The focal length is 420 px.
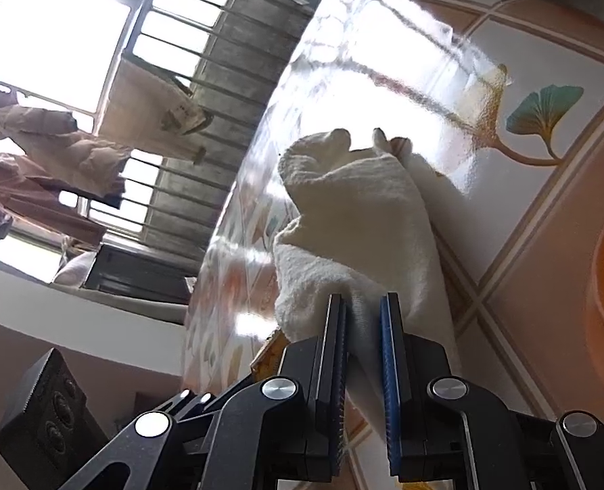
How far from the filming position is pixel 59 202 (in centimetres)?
203.4

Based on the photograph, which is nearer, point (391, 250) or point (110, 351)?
point (391, 250)

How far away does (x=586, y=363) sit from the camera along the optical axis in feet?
0.29

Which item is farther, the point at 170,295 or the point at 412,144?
the point at 170,295

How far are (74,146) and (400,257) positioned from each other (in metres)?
2.07

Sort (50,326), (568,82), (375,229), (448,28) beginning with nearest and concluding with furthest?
(568,82), (375,229), (448,28), (50,326)

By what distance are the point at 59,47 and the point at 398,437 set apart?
2.83m

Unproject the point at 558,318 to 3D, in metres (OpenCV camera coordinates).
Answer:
(0.073, 0.023, 0.103)

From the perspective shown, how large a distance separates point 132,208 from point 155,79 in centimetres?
94.1

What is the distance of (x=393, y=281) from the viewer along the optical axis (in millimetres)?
140

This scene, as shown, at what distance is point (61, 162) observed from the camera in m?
1.78

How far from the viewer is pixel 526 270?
0.387 feet

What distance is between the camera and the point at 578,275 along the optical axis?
0.10 m

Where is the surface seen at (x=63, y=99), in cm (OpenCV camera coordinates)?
(-157.7, -87.3, 224.1)

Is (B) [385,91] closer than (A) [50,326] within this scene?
Yes

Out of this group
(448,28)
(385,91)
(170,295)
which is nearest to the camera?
(448,28)

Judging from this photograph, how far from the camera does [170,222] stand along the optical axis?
2834mm

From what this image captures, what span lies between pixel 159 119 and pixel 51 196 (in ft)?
2.59

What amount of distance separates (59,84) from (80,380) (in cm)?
181.0

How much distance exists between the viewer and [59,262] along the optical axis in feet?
8.63

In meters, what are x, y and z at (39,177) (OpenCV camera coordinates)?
(-1.493, -0.330, 1.978)

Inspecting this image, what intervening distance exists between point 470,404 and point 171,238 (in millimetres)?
2995

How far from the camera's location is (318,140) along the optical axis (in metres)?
0.20
